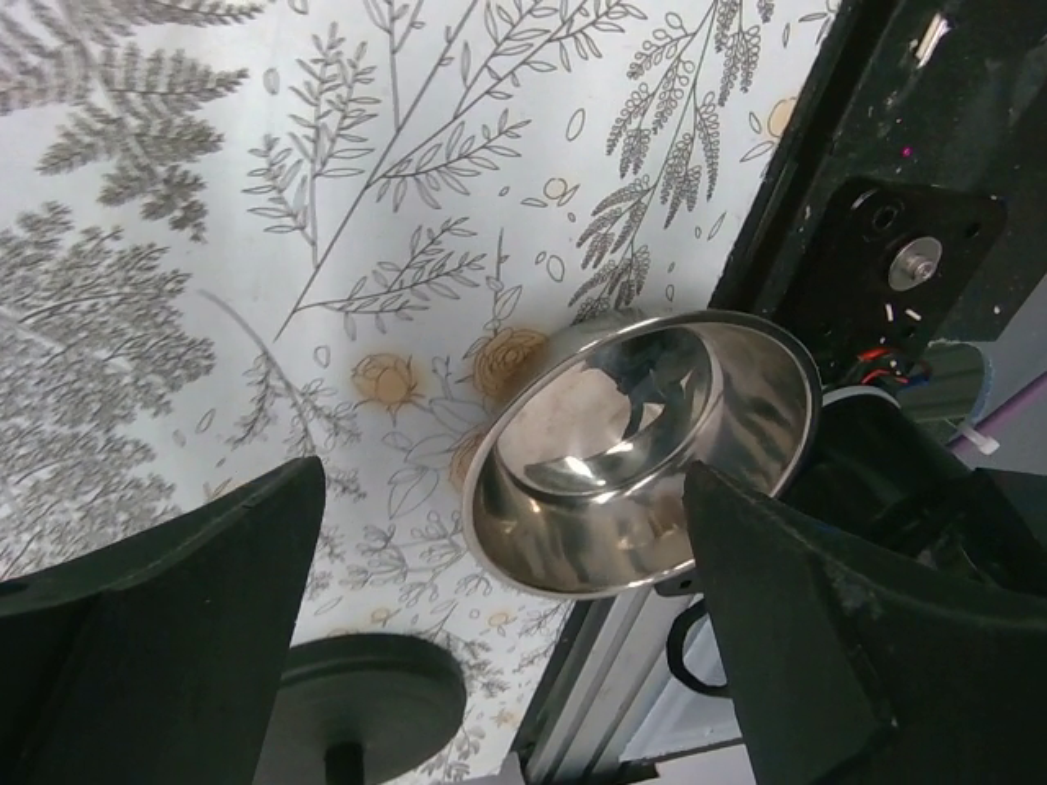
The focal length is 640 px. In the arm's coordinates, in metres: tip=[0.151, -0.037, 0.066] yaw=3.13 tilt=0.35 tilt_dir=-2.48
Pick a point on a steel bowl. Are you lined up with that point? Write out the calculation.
Steel bowl: at (638, 450)
Going straight down, the gripper lands at: (455, 350)
Offset right in the image: about 0.063 m
Offset up in the image: about -0.051 m
Image right, in the arm's axes = (cos(yaw), sin(yaw)) = (cos(3.13), sin(3.13)) = (-1.000, 0.012)
Image up, in the arm's axes = (-sin(yaw), cos(yaw)) = (-0.012, -1.000)
Move = offset right * image right + offset up * image up = 0.063 * (-1.000, 0.012) + (-0.051) * (-0.012, -1.000) = (-0.062, 0.052) m
Target = tip + move = (0.151, -0.037) + (-0.062, 0.052) = (0.089, 0.015) m
Length of the move = sqrt((-0.062)^2 + 0.052^2) = 0.081 m
Lined up (within 0.02 m)? 0.081 >= 0.02, so no
